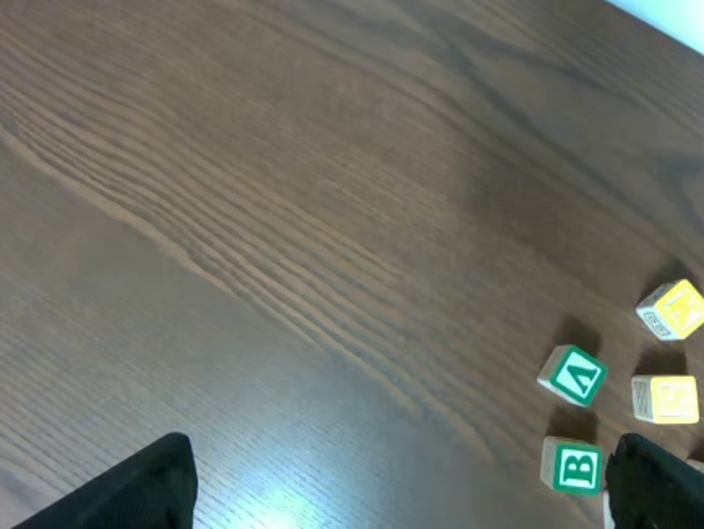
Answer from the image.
### Is the green-edged cube located at column 573, row 375 lost if only the left half of the frame is kept?
yes

### If you cut the picture in two and binned the half without the green-edged cube located at column 573, row 375, which half, left or right, did you bin?
left

### Dragging the yellow block located at column 683, row 309 to the left in the image: away from the centre or toward the centre?
toward the centre

